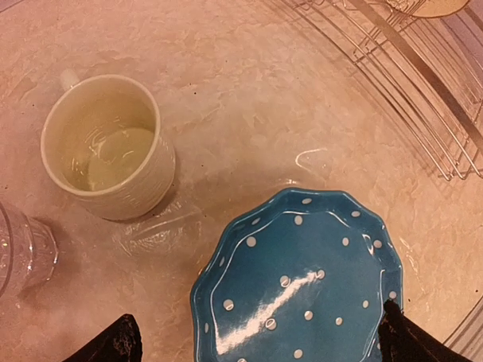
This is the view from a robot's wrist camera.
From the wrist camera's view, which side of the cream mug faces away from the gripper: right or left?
Left.
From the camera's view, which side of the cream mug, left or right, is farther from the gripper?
Left.
